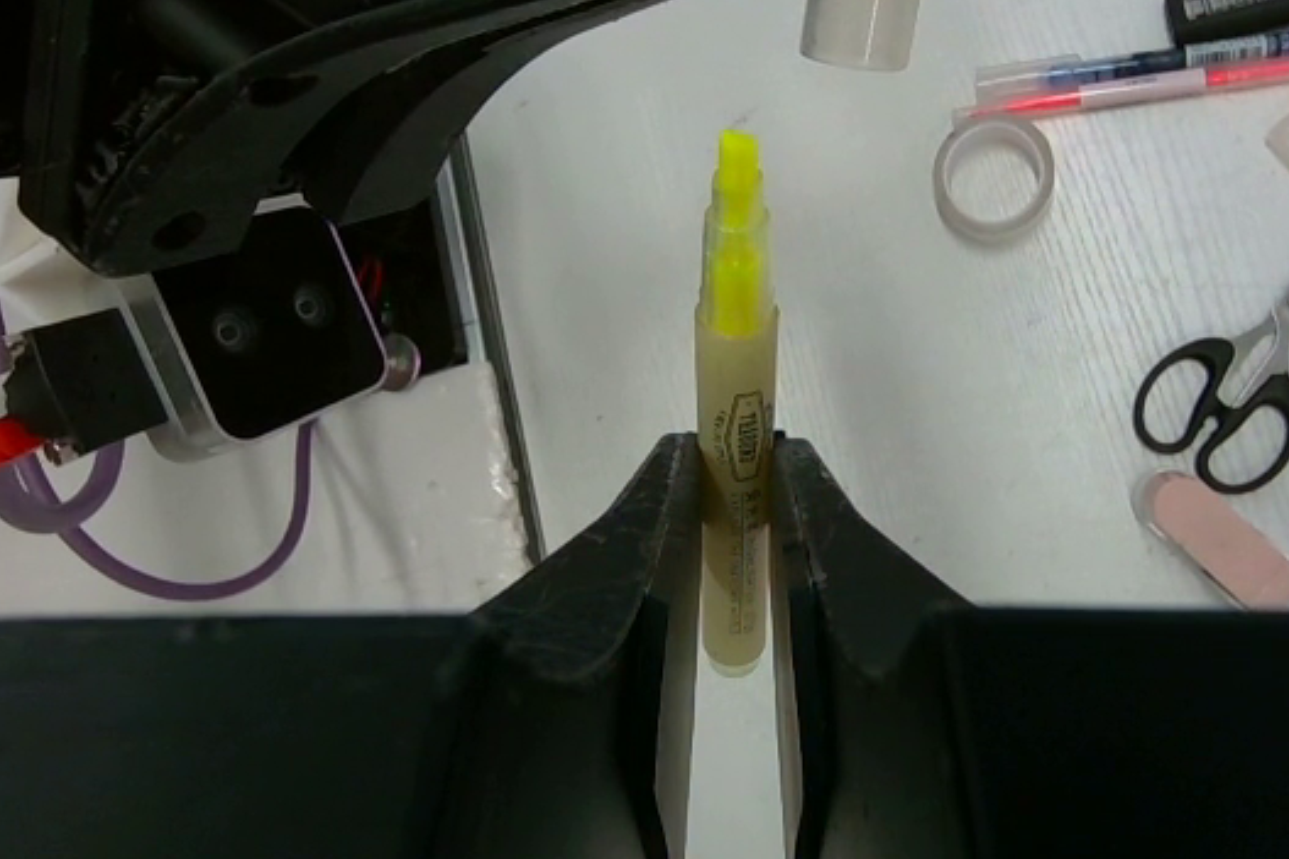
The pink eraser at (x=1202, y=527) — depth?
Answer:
34.0cm
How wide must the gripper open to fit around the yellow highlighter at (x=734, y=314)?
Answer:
1.0cm
